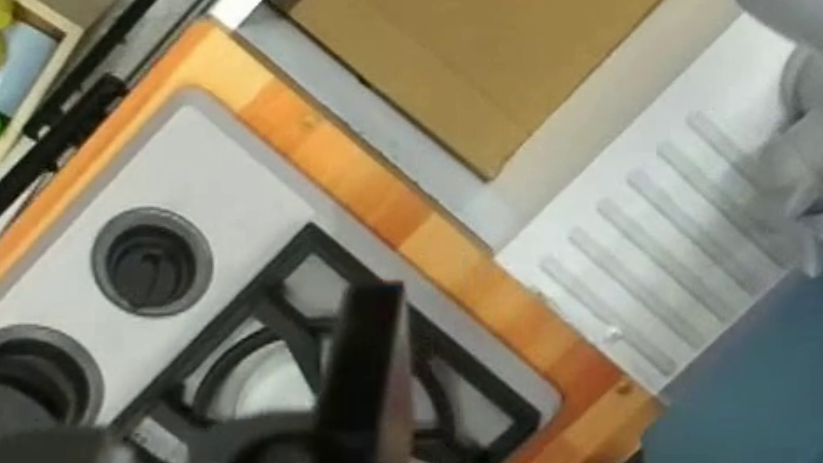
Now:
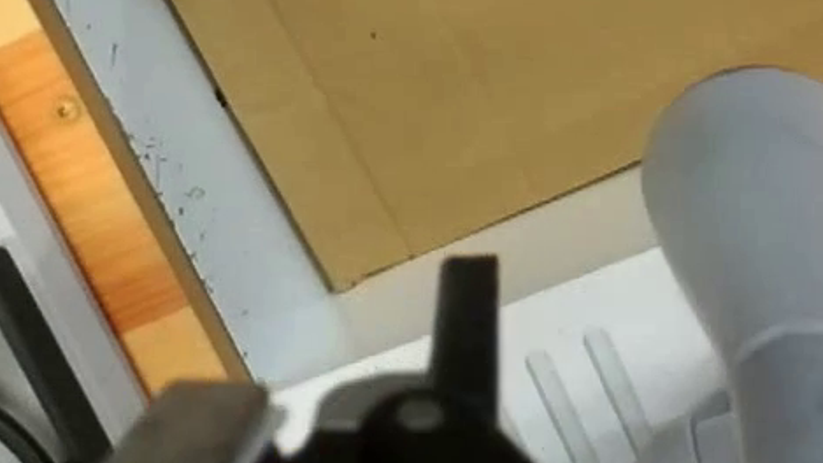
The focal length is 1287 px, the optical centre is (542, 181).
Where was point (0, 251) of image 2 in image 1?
[311, 225]
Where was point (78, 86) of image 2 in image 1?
[310, 104]
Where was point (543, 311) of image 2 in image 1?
[656, 115]
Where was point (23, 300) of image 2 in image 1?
[337, 248]
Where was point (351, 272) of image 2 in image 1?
[494, 162]
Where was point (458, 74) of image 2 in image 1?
out of view
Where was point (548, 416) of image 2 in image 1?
[682, 179]
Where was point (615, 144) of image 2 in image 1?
out of view
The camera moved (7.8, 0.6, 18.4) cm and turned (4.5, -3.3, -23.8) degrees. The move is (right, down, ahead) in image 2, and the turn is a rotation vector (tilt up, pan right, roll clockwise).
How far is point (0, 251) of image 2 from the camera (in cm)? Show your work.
Match in image 1: (311, 225)
Lens distortion: small
Without the rotation = (311, 225) rotated by (-4.5, 3.3, 23.8) degrees = (365, 241)
Parallax in x = 365 - 0 = 365 px
Pixels from centre = 365 - 542 = -177 px
Depth = (focal length * move right - pixels from centre * move ahead) / parallax = (1287 * 7.8 - (-177) * 18.4) / 365 = (10038.6 - (-3256.8)) / 365 = 13295.4 / 365 = 36.4 cm
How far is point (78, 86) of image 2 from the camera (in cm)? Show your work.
Match in image 1: (310, 104)
Lens distortion: small
Without the rotation = (310, 104) rotated by (-4.5, 3.3, 23.8) degrees = (414, 132)
Parallax in x = 414 - 78 = 336 px
Pixels from centre = 414 - 542 = -128 px
Depth = (focal length * move right - pixels from centre * move ahead) / parallax = (1287 * 7.8 - (-128) * 18.4) / 336 = (10038.6 - (-2355.2)) / 336 = 12393.8 / 336 = 36.9 cm
